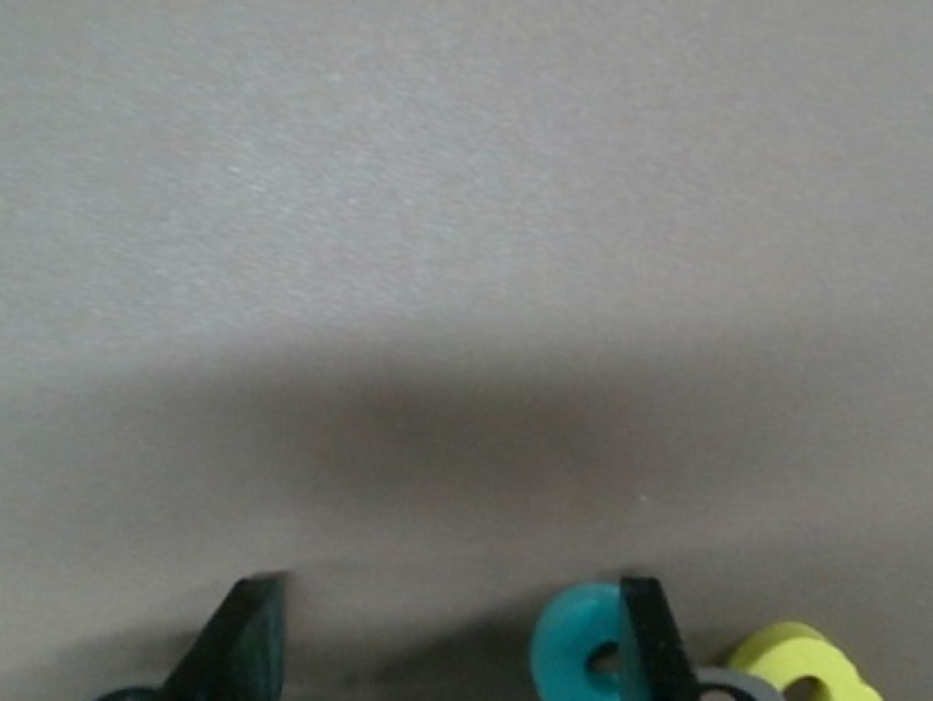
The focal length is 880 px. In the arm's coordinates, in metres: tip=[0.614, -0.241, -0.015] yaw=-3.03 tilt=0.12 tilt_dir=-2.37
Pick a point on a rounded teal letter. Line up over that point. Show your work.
Rounded teal letter: at (580, 659)
Going straight down, the gripper lands at: (448, 617)
Gap right in the picture ≈ 0.024 m
Gap up in the picture ≈ -0.005 m
Picture right, in the arm's axes = (cos(yaw), sin(yaw)) = (cos(-3.03), sin(-3.03)) = (-0.994, -0.111)
Picture up, in the arm's axes = (-sin(yaw), cos(yaw)) = (0.111, -0.994)
Move = gap right * picture right + gap up * picture up = 0.024 * (-0.994, -0.111) + (-0.005) * (0.111, -0.994) = (-0.024, 0.002) m
New position = tip + move = (0.614, -0.241) + (-0.024, 0.002) = (0.590, -0.239) m
Length of the move = sqrt((-0.024)^2 + 0.002^2) = 0.024 m
Lined up before moving (within 0.02 m)? 0.024 >= 0.02, so no
